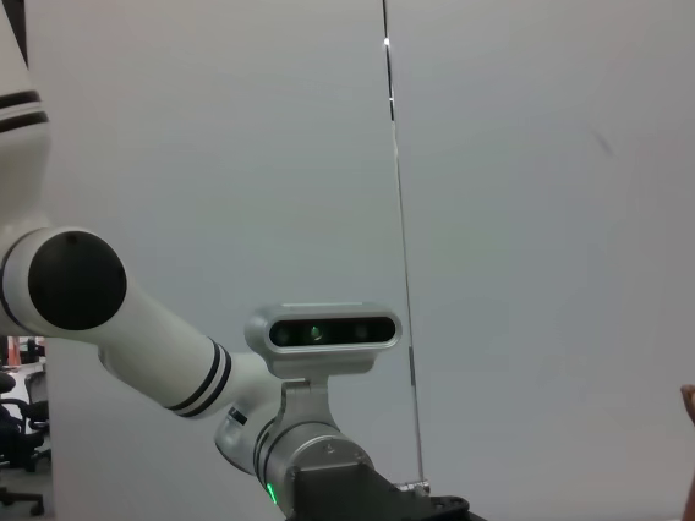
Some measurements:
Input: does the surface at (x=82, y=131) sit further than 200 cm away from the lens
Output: No
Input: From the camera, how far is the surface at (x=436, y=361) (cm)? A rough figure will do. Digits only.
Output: 87
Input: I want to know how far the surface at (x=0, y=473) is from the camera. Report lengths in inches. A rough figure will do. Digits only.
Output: 102
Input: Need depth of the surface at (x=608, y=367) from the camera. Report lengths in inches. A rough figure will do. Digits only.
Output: 34
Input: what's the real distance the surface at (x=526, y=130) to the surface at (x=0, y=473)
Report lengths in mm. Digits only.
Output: 2398
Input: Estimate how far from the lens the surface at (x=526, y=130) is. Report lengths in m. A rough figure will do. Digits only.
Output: 0.87
